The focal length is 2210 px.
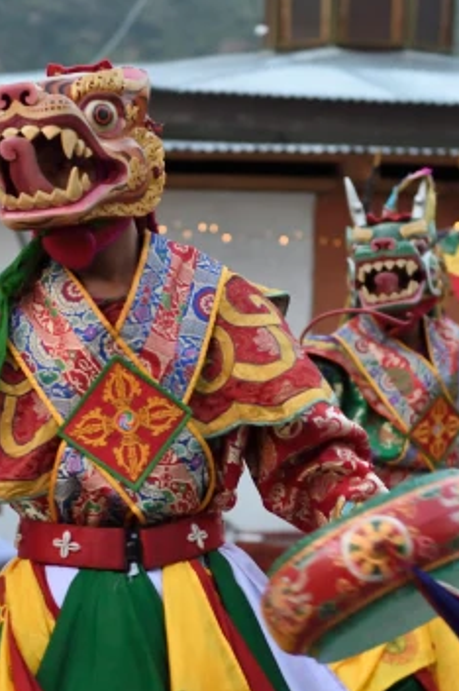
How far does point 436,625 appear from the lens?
589 cm

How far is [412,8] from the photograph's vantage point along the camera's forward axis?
58.1 ft

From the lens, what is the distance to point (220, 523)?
12.4 ft

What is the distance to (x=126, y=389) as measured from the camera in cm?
364

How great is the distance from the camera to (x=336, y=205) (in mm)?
14680

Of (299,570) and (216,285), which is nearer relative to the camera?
(299,570)

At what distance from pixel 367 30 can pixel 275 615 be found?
48.5 feet

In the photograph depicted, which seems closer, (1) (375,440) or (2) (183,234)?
(1) (375,440)

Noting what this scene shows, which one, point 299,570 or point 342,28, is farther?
point 342,28

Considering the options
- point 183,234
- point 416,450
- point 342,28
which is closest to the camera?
point 416,450

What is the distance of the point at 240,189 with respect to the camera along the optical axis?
1464cm

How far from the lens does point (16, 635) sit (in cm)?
359

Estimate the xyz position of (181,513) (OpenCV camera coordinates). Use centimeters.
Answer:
(-8, 28, 365)

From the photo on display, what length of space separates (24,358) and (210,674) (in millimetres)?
614

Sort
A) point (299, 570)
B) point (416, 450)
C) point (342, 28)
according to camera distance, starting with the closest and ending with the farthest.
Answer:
1. point (299, 570)
2. point (416, 450)
3. point (342, 28)

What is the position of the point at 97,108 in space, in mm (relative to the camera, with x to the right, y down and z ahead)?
(-222, -395, 3736)

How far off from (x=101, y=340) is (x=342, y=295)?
10.9 meters

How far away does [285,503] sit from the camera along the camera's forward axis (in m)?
3.86

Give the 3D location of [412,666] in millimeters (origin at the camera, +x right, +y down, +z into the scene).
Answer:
(485, 845, 5803)

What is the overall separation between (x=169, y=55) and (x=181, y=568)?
41.6m

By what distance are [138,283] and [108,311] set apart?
0.07 meters

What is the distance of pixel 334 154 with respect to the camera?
1391cm

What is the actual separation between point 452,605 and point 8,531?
1147cm
